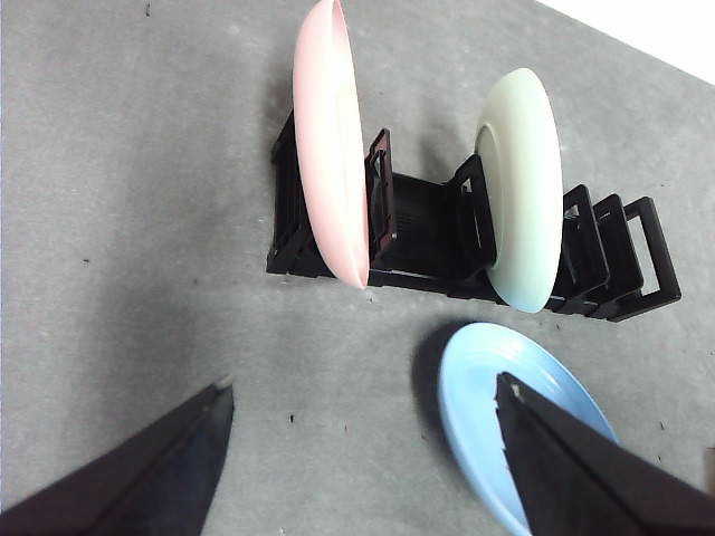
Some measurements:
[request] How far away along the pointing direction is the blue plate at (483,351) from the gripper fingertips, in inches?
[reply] I'd say 11.5 inches.
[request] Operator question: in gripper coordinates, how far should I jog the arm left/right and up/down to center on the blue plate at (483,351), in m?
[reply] The gripper should go 0.103 meters to the right and 0.155 meters down.
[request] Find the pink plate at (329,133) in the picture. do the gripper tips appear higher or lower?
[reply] In the picture, the gripper tips appear lower than the pink plate at (329,133).
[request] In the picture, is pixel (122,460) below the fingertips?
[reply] Yes.
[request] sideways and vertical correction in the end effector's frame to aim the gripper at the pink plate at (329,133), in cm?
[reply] To line the gripper up with the pink plate at (329,133) in its own frame, it should move 2.1 centimeters to the left and 4.3 centimeters up.
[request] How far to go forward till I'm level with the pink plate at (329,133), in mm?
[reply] Still 184 millimeters.
